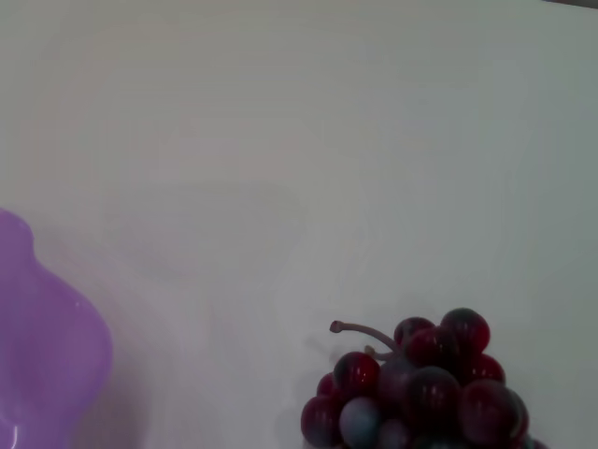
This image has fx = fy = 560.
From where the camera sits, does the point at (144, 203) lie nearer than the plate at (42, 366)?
nope
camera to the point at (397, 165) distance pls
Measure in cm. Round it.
34
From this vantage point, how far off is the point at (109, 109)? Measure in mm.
362
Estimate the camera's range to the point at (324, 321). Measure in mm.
267
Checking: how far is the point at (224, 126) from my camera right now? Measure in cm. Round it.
35
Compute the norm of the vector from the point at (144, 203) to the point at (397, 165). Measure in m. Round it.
0.15
